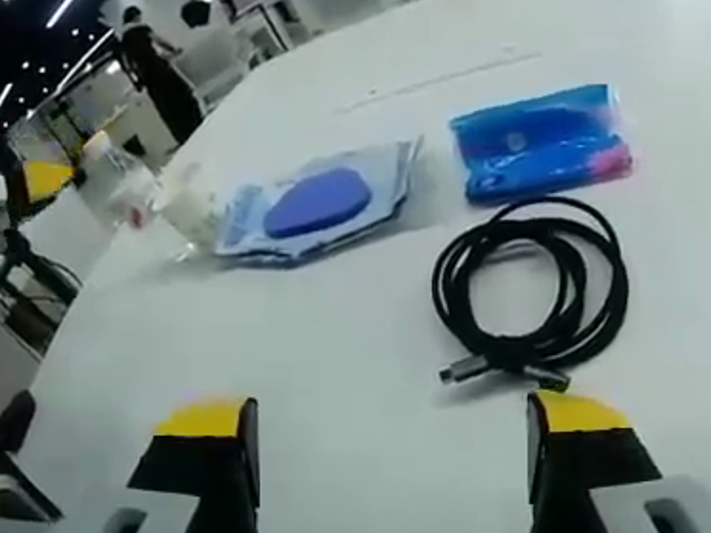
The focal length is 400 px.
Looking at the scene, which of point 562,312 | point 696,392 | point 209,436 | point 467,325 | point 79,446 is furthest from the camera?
point 79,446

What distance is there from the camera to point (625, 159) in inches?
9.06

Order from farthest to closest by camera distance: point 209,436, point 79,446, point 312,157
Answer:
point 312,157, point 79,446, point 209,436

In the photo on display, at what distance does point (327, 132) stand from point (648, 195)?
38.4 centimetres

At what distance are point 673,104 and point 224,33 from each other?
9.950 ft

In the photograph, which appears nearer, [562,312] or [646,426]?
[646,426]

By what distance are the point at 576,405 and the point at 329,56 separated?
0.859 m

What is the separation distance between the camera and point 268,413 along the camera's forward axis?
0.810ft

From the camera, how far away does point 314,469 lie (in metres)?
0.206

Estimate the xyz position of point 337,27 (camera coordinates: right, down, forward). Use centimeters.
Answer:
(-13.4, -142.7, 212.4)

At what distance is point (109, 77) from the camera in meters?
4.358

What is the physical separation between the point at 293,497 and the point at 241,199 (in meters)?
0.307

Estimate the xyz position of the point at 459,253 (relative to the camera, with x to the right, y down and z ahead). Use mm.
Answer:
(63, -8, 241)

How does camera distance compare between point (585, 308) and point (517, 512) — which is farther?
point (585, 308)

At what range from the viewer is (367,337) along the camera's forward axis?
253 millimetres

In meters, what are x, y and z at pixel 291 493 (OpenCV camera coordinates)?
(-0.038, 0.129, 0.201)

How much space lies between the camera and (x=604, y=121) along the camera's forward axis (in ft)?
0.796

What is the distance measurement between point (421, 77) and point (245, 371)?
425 millimetres

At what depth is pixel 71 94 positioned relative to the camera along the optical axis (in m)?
4.383

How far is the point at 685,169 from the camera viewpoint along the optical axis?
0.207m

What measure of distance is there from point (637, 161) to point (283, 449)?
0.309 metres

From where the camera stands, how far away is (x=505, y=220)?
0.788 feet

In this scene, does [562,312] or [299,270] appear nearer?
[562,312]
